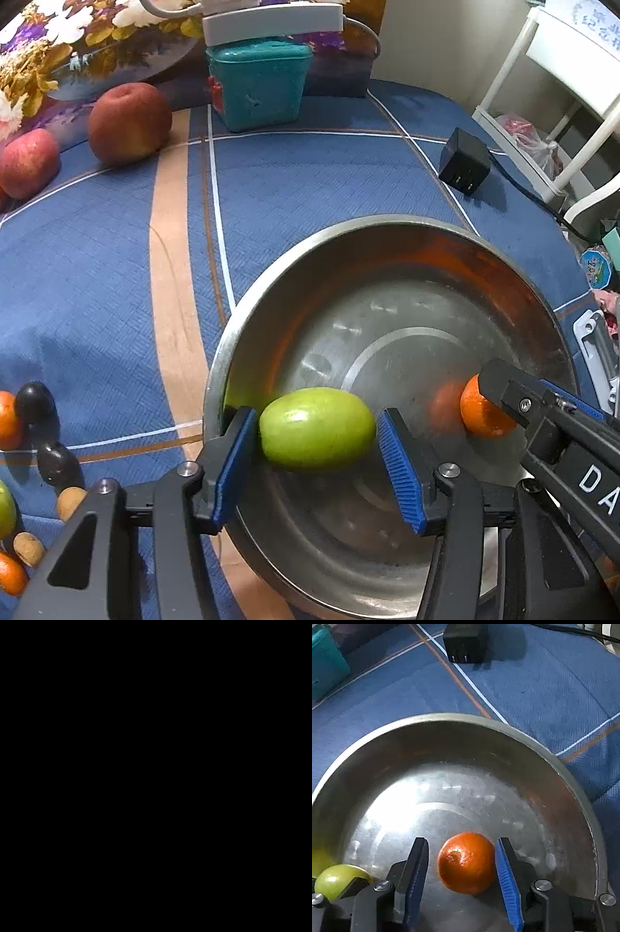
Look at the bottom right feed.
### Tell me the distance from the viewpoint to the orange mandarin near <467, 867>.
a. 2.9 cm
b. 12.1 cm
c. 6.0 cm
b.

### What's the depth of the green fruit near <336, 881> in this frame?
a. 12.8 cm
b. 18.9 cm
a.

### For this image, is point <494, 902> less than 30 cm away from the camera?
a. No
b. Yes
b.

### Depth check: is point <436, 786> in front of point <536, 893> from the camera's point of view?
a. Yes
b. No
b.

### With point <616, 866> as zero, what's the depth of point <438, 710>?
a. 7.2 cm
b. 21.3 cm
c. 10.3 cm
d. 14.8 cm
a.

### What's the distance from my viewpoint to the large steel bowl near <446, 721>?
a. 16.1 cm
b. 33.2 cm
a.

